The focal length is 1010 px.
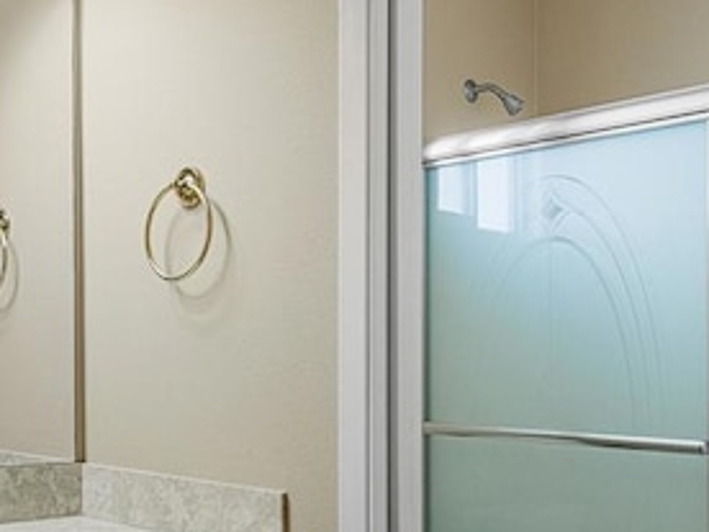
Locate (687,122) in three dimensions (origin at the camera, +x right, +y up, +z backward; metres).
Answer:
(0.76, 0.33, -2.46)

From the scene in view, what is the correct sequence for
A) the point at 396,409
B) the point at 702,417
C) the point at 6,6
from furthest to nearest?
the point at 702,417 → the point at 6,6 → the point at 396,409

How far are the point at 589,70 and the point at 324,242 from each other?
2.02 meters

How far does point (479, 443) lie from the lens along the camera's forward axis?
275cm

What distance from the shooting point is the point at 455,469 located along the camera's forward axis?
278cm

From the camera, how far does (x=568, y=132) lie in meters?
2.63

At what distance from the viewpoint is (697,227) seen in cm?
246

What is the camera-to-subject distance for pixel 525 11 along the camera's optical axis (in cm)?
340

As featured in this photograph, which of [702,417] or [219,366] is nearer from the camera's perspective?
[219,366]

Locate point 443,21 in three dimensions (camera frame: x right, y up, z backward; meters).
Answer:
(0.25, 0.70, -3.02)

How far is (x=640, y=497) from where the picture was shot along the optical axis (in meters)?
2.52

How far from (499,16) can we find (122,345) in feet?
6.20

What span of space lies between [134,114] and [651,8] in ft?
6.26

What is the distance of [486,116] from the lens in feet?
10.4

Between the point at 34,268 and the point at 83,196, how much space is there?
0.58ft

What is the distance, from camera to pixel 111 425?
6.20ft

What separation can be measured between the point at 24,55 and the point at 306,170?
0.74 m

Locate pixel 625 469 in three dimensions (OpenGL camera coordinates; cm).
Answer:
(66, -50, -254)

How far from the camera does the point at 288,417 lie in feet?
5.20

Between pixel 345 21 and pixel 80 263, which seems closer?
pixel 345 21

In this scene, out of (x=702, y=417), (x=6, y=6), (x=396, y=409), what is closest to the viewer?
(x=396, y=409)

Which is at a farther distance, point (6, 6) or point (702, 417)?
point (702, 417)

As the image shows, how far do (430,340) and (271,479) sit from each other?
1.28m
